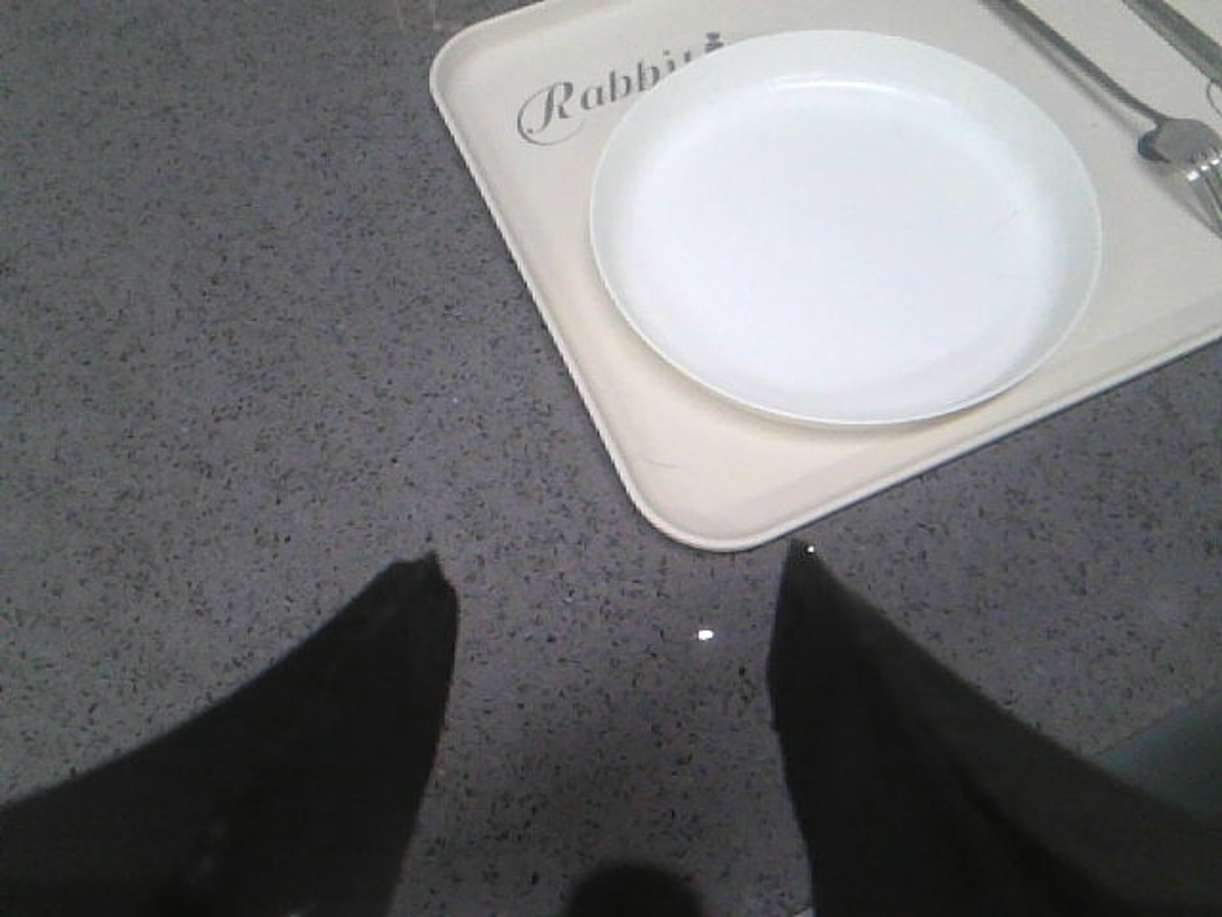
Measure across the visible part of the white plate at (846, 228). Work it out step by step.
Actual span ≈ 18.4 cm
Edges: (590, 227), (1098, 227)
Span in the image = 1098 - 590 = 508 px
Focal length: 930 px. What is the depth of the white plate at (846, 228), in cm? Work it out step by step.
Depth = focal length * actual span / span in the image = 930 * 18.4 / 508 = 33.7 cm
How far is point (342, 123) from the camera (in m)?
0.408
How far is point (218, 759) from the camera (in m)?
0.073
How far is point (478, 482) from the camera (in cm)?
32.2
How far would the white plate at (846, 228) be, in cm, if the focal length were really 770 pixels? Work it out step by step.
Depth = focal length * actual span / span in the image = 770 * 18.4 / 508 = 27.9 cm
